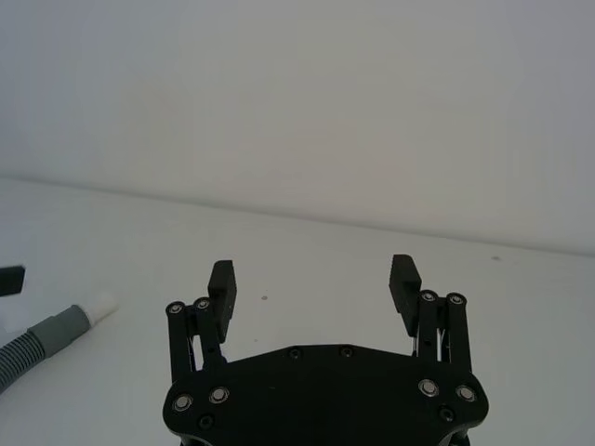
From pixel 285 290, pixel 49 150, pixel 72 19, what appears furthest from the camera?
pixel 49 150

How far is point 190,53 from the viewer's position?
0.389 m

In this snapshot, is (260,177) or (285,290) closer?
(285,290)

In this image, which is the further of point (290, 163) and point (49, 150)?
point (49, 150)

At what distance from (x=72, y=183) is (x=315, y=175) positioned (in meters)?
0.378

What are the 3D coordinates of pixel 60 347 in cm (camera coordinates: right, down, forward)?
(-17.5, 9.1, 26.6)

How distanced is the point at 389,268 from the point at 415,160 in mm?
117

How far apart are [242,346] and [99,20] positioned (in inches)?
15.26

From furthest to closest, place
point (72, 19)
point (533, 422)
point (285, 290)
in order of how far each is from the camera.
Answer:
point (72, 19) > point (285, 290) > point (533, 422)

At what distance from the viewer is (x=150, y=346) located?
0.899 feet

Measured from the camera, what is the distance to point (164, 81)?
41.7 centimetres

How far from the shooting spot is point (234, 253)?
1.214 feet

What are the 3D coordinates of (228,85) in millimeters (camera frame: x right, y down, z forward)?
(-77, -149, 394)

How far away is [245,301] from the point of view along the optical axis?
0.316 meters

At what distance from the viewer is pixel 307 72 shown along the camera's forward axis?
36.1 centimetres

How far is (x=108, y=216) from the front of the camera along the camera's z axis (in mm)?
422

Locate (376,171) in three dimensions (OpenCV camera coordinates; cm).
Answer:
(8.5, -5.6, 39.7)

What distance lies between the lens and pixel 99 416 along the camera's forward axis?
229 millimetres

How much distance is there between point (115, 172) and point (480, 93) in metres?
0.463

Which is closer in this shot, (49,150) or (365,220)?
(365,220)

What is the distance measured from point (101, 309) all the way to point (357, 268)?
0.753 ft

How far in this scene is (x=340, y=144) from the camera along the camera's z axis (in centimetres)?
39.2

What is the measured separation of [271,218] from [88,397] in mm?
247
